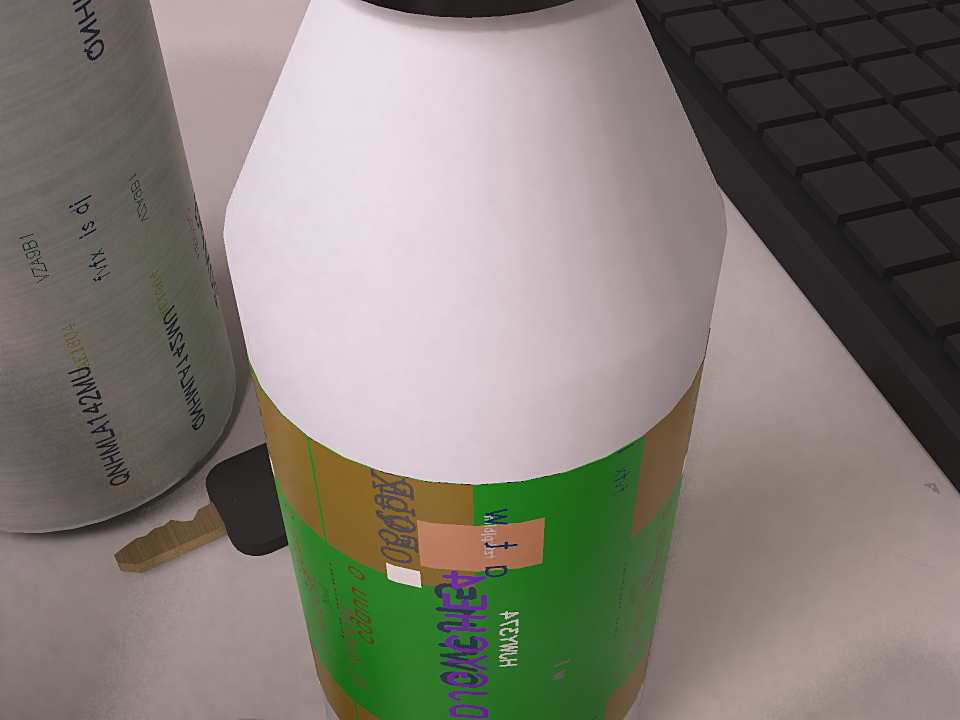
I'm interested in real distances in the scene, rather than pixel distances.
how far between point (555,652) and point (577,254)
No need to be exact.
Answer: About 6 centimetres
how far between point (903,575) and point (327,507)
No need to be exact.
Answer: About 13 centimetres
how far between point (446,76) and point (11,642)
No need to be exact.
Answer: About 15 centimetres
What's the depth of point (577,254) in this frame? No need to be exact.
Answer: About 10 centimetres
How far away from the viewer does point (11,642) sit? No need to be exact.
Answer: About 20 centimetres
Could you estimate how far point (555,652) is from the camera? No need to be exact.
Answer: About 14 centimetres
